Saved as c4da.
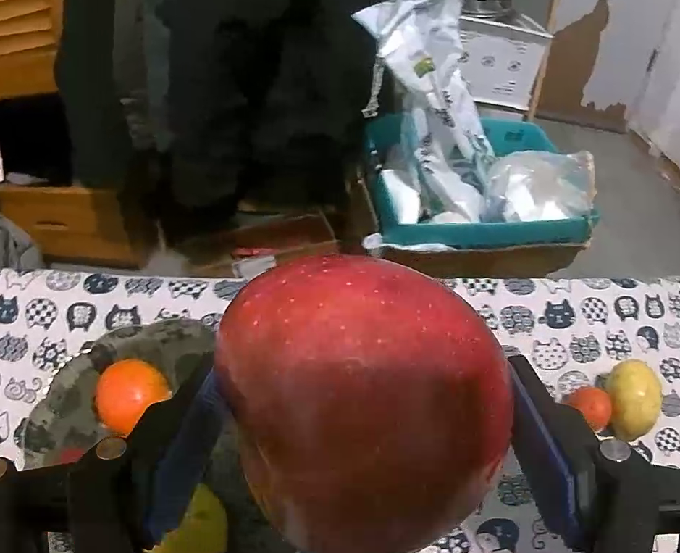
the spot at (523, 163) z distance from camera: 60.6 cm
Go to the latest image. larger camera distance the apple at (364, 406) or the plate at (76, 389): The plate
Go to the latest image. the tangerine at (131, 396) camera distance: 31.2 cm
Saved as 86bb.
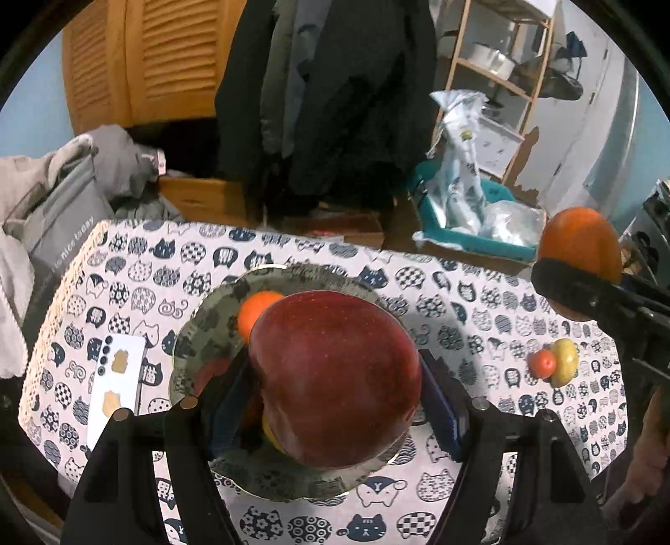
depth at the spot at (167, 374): 24.1 cm
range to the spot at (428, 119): 44.0 cm
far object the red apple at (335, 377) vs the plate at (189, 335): The plate
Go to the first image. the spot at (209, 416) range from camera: 9.1 cm
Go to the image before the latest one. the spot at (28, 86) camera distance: 56.9 cm
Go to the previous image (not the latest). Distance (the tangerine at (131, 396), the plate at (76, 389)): 8.9 cm
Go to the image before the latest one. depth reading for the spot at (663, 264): 109.2 cm
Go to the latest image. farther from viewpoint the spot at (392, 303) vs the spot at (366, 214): The spot at (366, 214)
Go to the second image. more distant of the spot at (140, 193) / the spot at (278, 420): The spot at (140, 193)
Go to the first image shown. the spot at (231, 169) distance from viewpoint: 60.9 cm
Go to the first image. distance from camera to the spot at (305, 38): 55.1 cm
